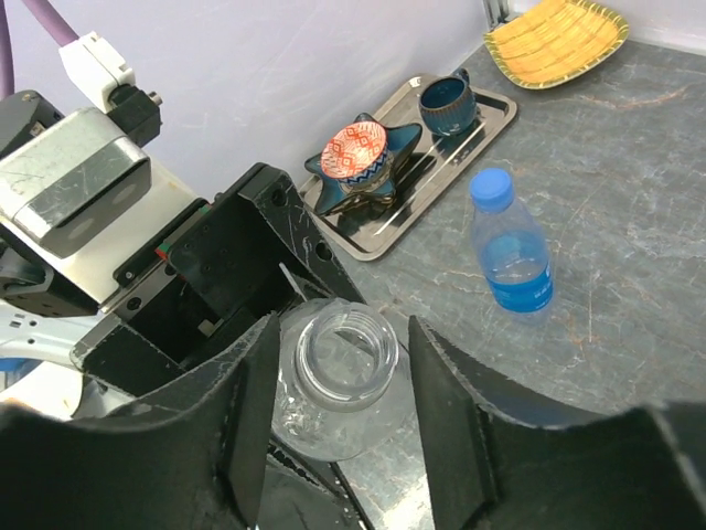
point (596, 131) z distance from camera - 578 mm.
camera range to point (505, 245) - 377 mm.
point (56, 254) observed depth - 139 mm.
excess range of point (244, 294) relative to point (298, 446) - 53 mm.
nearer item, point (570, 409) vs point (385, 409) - Point (570, 409).
